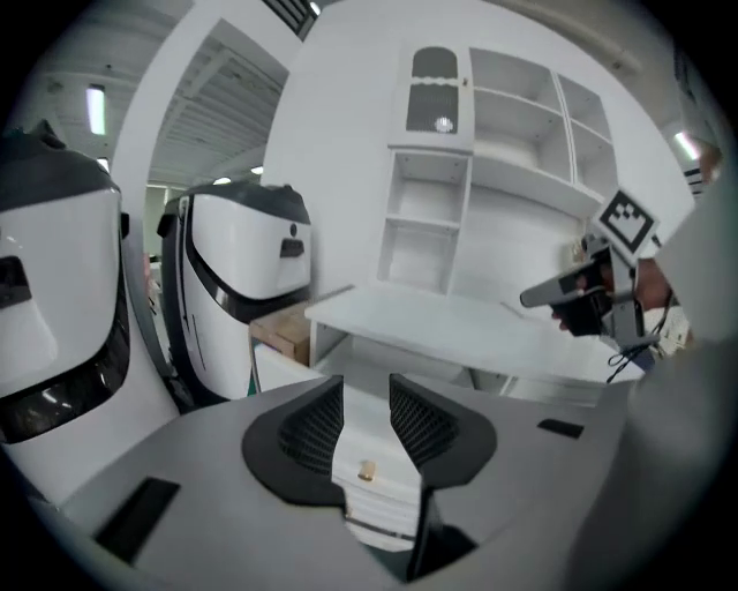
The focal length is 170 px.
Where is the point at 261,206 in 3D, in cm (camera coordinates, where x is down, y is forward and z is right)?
(-28.5, 48.0, -34.7)

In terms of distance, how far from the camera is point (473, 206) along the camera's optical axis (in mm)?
674

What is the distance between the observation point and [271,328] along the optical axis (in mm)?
367

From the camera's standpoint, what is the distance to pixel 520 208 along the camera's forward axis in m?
0.597

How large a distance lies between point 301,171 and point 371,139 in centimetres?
47.3

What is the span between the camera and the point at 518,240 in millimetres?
631

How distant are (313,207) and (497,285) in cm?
106.6

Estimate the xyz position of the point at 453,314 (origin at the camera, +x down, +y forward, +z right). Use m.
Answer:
(0.055, 0.432, 0.226)

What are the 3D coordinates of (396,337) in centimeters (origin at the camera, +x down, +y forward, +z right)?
(7.0, 27.1, 4.5)

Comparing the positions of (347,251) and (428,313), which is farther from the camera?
(347,251)

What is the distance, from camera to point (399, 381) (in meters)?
0.099

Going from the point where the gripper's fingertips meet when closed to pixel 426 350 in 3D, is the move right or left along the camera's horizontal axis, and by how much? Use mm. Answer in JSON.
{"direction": "right", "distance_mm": 81}

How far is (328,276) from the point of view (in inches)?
39.17

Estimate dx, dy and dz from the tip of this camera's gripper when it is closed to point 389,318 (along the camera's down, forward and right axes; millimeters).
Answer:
(-4, 238, 35)

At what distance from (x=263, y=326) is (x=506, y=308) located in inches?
33.57

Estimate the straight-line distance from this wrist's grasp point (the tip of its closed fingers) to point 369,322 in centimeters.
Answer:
20.4

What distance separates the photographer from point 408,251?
2.636 ft

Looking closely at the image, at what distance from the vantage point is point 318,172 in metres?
0.888

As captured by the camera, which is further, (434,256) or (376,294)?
(434,256)

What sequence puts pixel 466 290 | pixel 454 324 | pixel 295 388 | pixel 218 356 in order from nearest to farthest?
pixel 295 388
pixel 454 324
pixel 218 356
pixel 466 290

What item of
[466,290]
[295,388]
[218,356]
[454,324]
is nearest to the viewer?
[295,388]

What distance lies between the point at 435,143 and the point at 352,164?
0.515 metres

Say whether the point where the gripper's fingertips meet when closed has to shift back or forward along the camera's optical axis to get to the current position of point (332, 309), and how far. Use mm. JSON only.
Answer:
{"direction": "forward", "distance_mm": 237}

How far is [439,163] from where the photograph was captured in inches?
20.64

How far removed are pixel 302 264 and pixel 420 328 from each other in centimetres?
64.3

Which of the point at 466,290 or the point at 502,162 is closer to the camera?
the point at 502,162

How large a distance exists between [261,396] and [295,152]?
4.437 feet
